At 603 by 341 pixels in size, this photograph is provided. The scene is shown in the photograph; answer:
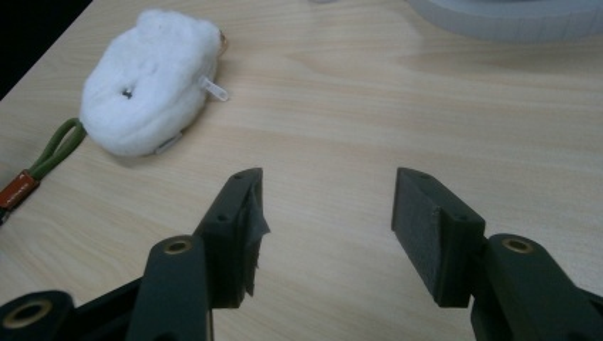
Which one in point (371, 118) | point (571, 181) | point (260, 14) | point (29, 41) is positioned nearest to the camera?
point (571, 181)

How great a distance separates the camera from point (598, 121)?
13.3cm

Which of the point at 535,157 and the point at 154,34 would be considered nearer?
the point at 535,157

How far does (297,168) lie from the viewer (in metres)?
0.181

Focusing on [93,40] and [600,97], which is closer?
[600,97]

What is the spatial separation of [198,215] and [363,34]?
0.165 meters

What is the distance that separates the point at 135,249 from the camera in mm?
199

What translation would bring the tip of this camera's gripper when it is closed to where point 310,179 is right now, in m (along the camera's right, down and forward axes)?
(-0.003, -0.001, 0.062)

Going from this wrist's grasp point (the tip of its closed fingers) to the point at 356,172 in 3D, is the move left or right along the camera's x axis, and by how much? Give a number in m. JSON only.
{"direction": "right", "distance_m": 0.021}

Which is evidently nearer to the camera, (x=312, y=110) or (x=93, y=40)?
(x=312, y=110)

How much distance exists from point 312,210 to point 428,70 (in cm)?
10.7

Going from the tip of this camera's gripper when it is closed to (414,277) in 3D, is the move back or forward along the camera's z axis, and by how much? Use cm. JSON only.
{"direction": "forward", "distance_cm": 1.8}

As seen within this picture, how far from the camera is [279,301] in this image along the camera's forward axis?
147 mm

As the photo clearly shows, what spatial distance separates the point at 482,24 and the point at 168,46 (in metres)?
0.210

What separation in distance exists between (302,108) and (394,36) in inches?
3.07

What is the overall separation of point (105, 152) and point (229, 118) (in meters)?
0.127

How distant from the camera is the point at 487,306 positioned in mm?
66

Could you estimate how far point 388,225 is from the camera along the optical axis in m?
0.146

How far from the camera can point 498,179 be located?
0.450 ft

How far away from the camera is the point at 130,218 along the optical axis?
21.5cm

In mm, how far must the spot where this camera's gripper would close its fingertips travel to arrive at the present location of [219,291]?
53

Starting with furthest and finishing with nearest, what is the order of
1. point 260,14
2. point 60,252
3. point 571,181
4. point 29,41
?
point 29,41 → point 260,14 → point 60,252 → point 571,181

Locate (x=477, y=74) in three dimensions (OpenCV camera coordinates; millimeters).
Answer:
(96, -52, 167)

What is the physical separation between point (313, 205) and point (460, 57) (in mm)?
119

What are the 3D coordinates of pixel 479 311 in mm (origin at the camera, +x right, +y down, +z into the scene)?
(40, 32, 68)

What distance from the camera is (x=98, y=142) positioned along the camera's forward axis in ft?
0.783

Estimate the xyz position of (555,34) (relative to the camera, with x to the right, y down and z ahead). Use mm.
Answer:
(129, -69, 156)
